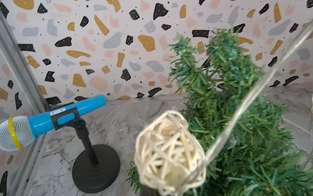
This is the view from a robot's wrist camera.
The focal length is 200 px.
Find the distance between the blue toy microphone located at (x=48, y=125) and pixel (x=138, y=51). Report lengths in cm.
33.0
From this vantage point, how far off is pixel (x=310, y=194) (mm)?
152
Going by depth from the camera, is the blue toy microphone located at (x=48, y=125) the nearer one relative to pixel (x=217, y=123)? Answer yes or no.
No
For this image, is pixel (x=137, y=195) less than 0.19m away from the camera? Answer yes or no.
No
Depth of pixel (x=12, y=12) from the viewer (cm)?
48.9
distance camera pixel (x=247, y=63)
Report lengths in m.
0.155
